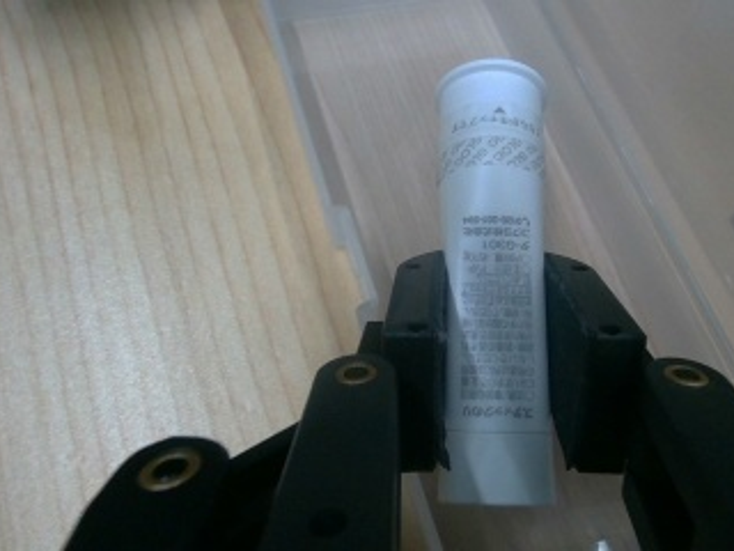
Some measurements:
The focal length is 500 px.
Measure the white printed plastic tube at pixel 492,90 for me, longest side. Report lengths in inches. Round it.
3 in
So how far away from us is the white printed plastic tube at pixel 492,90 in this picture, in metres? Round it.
0.10 m
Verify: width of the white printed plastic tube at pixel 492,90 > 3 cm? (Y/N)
N
